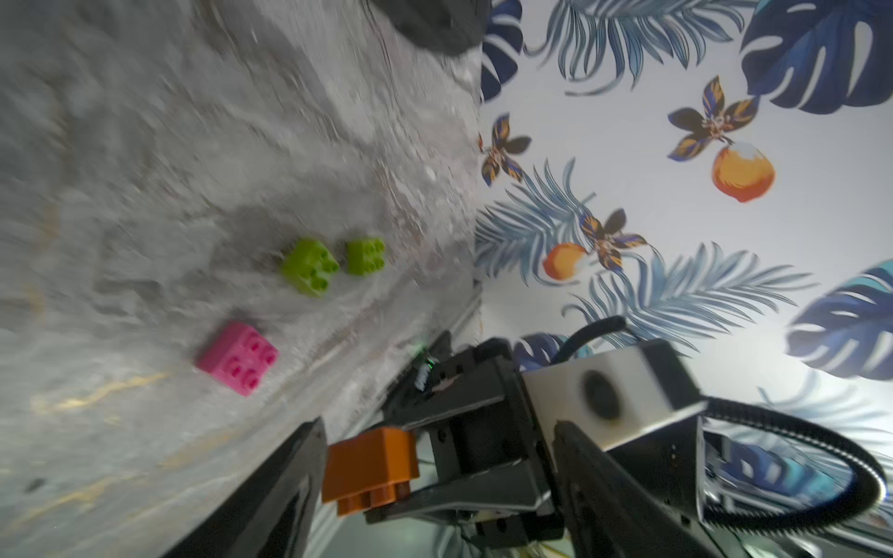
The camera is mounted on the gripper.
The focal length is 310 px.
From the image, the width of the pink brick @ <240, 357> is estimated at 0.037 m.
Of the two, the lime green plastic brick @ <308, 266> and the pink brick @ <240, 357>, the farther is the lime green plastic brick.
